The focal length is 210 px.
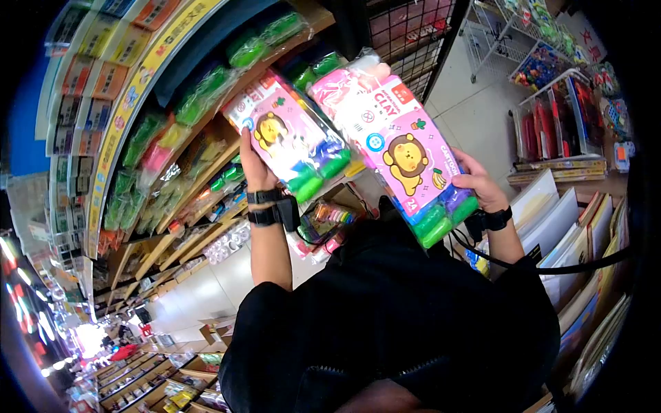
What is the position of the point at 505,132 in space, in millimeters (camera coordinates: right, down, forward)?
(1484, -576, 1152)

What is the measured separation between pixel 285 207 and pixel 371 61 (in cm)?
29.3

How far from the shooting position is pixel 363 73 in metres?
0.272

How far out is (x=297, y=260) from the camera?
2.998 feet

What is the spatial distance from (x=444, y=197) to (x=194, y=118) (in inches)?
16.71

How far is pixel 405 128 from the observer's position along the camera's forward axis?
0.275 m

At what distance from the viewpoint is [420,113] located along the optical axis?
0.271m

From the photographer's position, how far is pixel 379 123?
27.5 cm

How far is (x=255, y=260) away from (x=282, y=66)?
0.429 metres

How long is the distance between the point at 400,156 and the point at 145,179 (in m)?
0.490

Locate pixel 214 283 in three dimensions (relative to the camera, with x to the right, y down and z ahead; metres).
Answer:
(-1.253, 0.937, 2.156)

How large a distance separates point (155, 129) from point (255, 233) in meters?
0.273

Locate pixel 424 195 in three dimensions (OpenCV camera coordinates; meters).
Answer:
(0.154, -0.013, 0.289)

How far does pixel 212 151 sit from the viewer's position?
47.6cm

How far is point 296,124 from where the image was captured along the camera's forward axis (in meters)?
0.339

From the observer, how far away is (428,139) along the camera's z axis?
0.273 m

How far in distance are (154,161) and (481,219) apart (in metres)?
0.640

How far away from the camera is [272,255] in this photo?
1.295 ft
